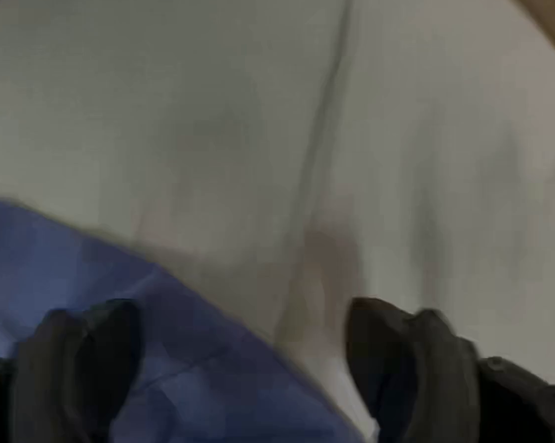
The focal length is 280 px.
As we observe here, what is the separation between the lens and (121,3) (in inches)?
8.51

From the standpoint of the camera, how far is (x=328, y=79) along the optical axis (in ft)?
0.55

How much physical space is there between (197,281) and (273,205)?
0.168 ft

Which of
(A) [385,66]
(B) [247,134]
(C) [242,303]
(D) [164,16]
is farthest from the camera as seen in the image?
(D) [164,16]

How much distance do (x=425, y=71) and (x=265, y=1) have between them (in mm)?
153

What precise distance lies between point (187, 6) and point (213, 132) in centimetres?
16.5

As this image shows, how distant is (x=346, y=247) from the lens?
131 millimetres

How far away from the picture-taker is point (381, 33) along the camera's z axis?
7.33 inches

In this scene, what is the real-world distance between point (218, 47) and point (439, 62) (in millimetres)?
175

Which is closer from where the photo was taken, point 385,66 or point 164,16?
point 385,66

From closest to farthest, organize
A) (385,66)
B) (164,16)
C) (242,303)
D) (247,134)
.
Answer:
(242,303) → (247,134) → (385,66) → (164,16)

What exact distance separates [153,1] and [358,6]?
8.20 inches

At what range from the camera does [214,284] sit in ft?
0.41

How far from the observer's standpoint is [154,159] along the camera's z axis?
0.482 ft

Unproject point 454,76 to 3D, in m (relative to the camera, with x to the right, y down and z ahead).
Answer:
(0.140, -0.104, 0.172)

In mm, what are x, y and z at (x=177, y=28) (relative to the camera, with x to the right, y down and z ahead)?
(-82, -164, 191)

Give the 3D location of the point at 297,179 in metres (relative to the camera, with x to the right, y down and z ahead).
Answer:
(0.011, -0.021, 0.143)

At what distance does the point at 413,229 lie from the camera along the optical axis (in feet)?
0.44

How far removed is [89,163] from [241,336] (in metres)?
0.14

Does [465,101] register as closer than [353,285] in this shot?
No

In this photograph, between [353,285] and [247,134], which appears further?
[247,134]

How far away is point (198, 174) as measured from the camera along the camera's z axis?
0.471ft

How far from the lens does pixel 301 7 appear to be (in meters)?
0.20
